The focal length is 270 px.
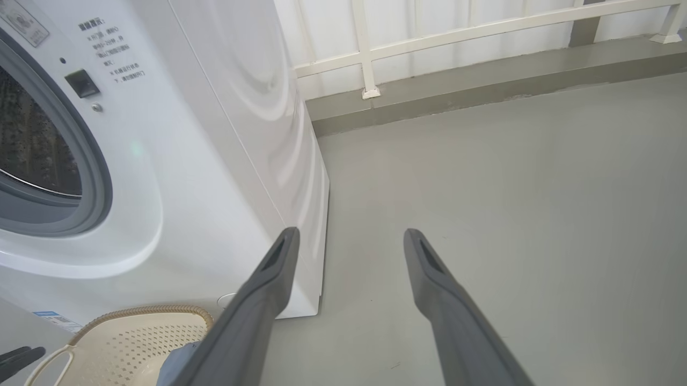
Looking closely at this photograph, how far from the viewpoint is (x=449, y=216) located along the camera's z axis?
57.4 centimetres

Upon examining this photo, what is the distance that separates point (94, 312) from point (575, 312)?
0.820 m

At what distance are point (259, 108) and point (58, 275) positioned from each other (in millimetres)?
420

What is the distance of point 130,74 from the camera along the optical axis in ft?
0.667

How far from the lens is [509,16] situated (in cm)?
88.9

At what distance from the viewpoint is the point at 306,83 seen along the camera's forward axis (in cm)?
102.4

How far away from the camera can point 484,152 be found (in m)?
0.709

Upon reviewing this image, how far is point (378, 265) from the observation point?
524 millimetres

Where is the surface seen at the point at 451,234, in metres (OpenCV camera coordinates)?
(0.222, 0.089, 0.538)

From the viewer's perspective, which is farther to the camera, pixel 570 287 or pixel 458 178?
pixel 458 178

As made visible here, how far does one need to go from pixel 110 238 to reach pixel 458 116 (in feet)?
3.110

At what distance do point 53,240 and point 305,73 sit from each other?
0.826 m

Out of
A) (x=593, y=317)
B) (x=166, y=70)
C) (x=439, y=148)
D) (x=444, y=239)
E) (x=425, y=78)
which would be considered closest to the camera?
(x=166, y=70)

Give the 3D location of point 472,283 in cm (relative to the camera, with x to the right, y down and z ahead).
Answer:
(22.5, 16.0, 45.1)

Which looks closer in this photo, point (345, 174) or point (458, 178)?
point (458, 178)

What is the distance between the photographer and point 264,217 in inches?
12.84

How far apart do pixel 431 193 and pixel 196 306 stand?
0.535m

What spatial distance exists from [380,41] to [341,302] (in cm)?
88.4

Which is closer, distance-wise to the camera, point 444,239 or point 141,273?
point 141,273

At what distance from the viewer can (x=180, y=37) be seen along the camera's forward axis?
0.219 meters

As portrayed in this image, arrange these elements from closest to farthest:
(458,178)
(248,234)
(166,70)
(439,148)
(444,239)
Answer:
(166,70) → (248,234) → (444,239) → (458,178) → (439,148)

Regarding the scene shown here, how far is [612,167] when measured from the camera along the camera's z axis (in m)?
0.562

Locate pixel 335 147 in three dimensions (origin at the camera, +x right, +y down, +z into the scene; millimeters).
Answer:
(-26, -154, 912)
